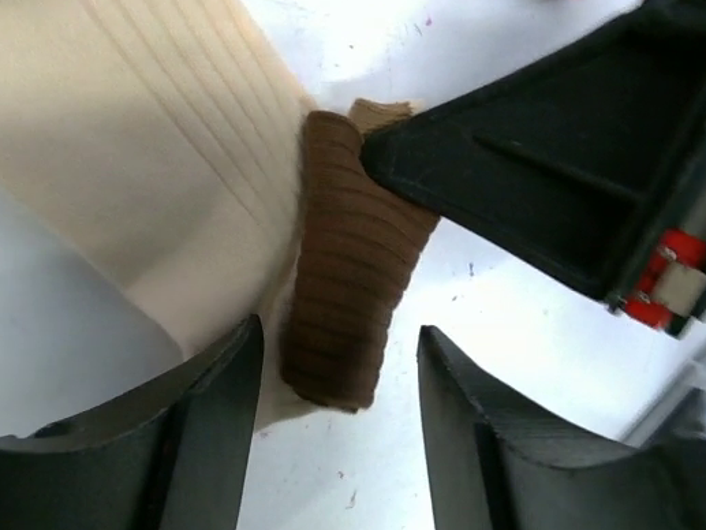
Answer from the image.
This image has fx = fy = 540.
Which has more distance from the camera: the point at x=332, y=74 or the point at x=440, y=19?
Answer:
point at x=440, y=19
How far from the camera would you say the point at x=440, y=414 is? (in centimetres)
Answer:
10.9
What depth would a depth sensor at the camera report for the point at x=17, y=443? (in centimetres)
Answer:
6.5
Can you tell how far the point at x=634, y=159 is from the camera? (in centimetres)
Answer:
12.3
Distance from camera: which is greater, the point at x=134, y=456 or the point at x=268, y=43?
Answer:
point at x=268, y=43
Could you work out the distance between the point at x=134, y=456 and the point at x=332, y=74? (in centimetres)
Answer:
13.8
If I drew a straight line from the point at x=440, y=414 to the point at x=17, y=443, how long would it be? (in centimetres)
Answer:
7.4
